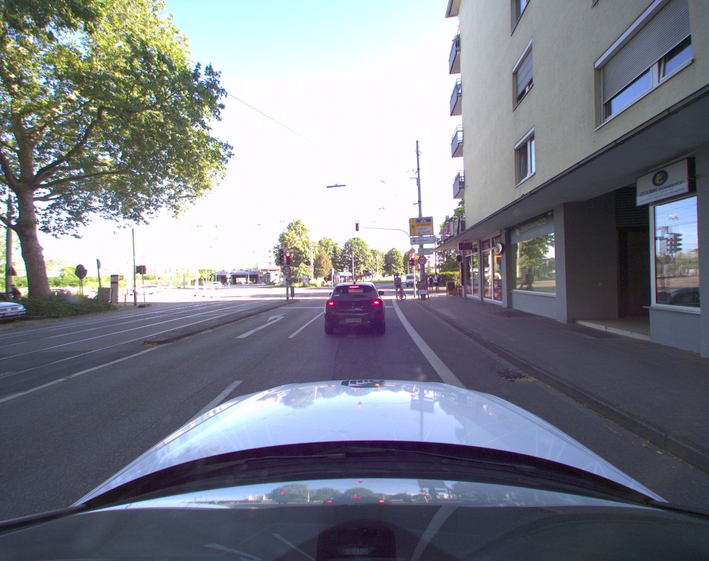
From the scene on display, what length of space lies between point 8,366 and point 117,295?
15.6m

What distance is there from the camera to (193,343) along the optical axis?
21.6 feet

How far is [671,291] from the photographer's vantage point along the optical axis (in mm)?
4603

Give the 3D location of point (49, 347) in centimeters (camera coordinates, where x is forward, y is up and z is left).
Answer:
(640, -164, 747)

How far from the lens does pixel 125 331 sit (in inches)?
334

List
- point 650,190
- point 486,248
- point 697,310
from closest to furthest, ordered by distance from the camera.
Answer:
point 697,310, point 650,190, point 486,248

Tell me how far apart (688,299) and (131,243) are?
2677cm

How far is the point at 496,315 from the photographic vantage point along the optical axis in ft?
28.6

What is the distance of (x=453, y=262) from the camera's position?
3798 cm

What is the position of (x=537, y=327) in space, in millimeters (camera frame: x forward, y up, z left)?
(6715, -1201, -4509)

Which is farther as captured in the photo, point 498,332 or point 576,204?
point 576,204

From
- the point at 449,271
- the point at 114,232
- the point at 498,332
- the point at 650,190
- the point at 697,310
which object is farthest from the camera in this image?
the point at 449,271

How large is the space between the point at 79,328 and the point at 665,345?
52.0 feet

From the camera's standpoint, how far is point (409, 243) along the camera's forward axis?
1723cm

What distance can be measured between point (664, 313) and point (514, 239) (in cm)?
578

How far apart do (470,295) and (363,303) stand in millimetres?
10784

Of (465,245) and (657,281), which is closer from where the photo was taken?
(657,281)

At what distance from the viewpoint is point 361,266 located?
75.6m

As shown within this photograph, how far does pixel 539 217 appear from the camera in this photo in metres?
8.39

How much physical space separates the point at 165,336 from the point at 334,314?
4267 mm

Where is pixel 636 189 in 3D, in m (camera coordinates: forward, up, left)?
(4.95, 1.65, -5.18)

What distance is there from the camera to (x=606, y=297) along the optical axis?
6.94 meters
